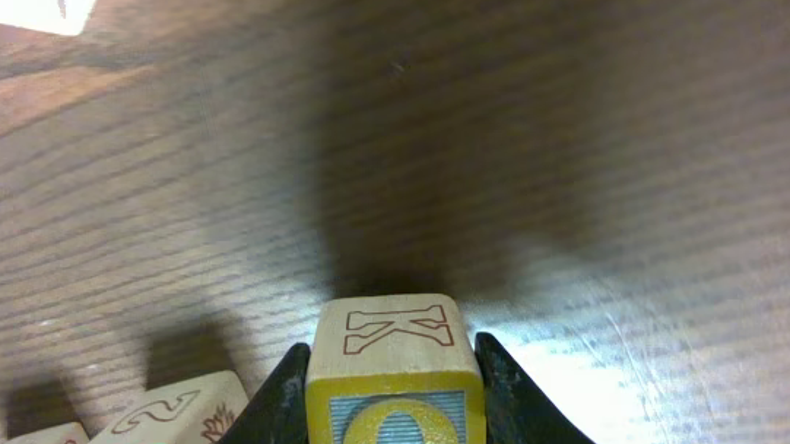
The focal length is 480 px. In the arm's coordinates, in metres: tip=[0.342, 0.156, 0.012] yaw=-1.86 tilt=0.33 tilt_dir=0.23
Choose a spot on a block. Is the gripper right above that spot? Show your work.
Block: pixel (395, 387)
Spot straight below the gripper: (381, 383)
Error right in the picture: about 0.006 m
Error up in the picture: about 0.009 m
Picture right, in the arm's axes = (cos(yaw), sin(yaw)) = (cos(-1.86), sin(-1.86)) = (-0.285, -0.958)
Picture up, in the arm's axes = (-sin(yaw), cos(yaw)) = (0.958, -0.285)
Move = error right * picture right + error up * picture up = 0.006 * (-0.285, -0.958) + 0.009 * (0.958, -0.285) = (0.007, -0.008) m
Goal = tip + move = (0.342, 0.156) + (0.007, -0.008) = (0.349, 0.148) m
Distance to move = sqrt(0.007^2 + (-0.008)^2) = 0.011 m
Lined up (within 0.02 m)? 0.011 < 0.02, so yes
